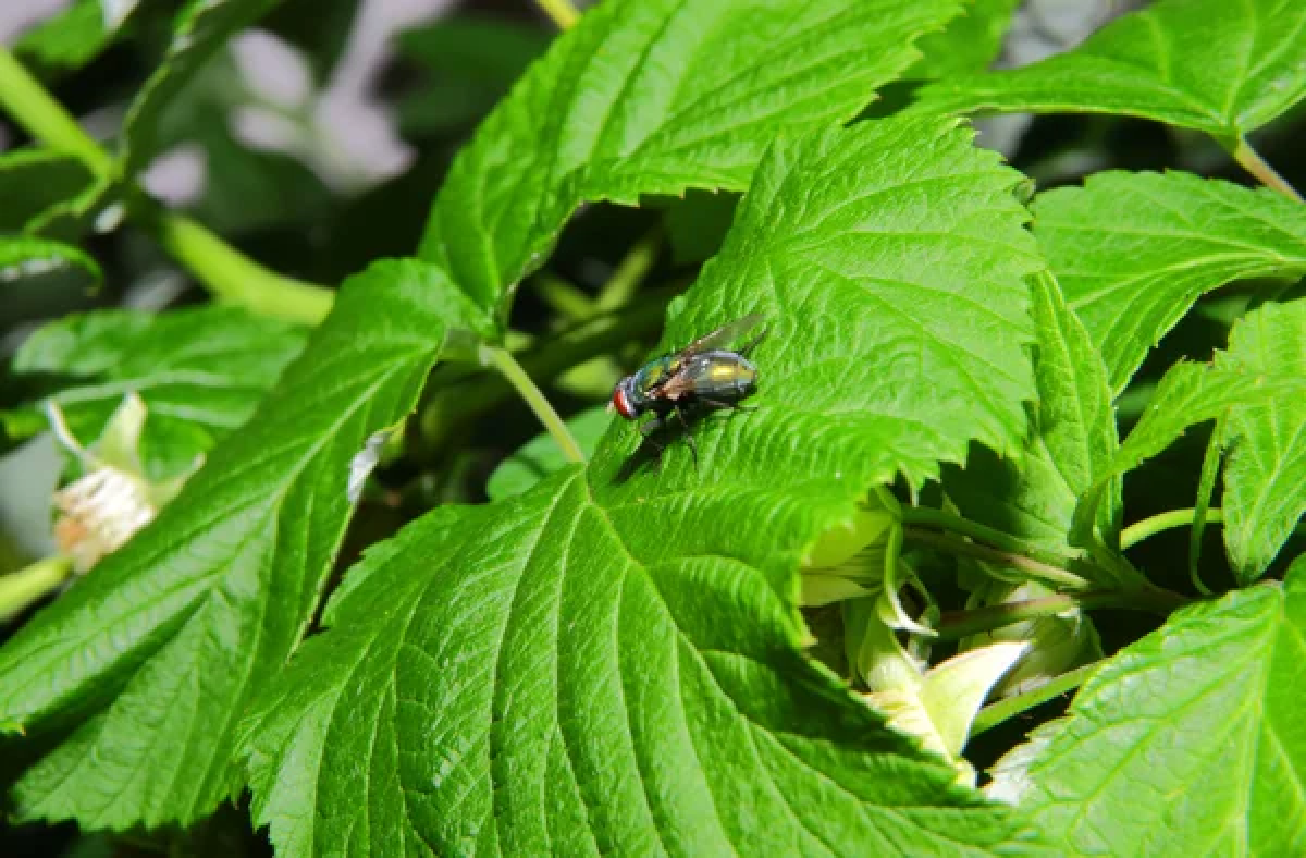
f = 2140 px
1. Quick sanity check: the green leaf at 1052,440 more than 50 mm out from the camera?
yes
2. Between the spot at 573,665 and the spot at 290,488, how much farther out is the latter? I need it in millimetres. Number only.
29
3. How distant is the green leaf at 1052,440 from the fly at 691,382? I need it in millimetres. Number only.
20
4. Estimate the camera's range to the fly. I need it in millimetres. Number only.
119
